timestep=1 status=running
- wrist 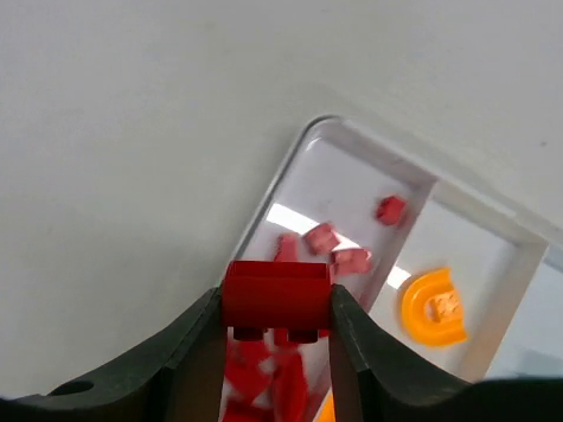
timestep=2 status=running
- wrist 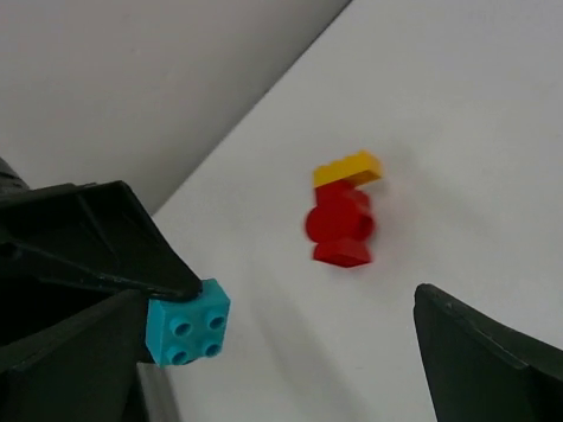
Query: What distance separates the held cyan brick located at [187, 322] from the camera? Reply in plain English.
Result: It's roughly 20.2 centimeters from the lens.
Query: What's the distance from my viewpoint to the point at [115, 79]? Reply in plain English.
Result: About 72.5 centimeters from the camera.
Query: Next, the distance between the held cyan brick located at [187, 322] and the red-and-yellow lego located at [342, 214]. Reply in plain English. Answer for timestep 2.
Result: Best guess: 26.7 centimeters.
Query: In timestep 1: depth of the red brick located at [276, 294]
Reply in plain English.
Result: It's 13.3 centimeters away.
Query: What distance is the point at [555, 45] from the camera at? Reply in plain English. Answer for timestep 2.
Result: I'd estimate 45.5 centimeters.
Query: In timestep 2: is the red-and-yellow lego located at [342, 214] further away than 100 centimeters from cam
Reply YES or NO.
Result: NO
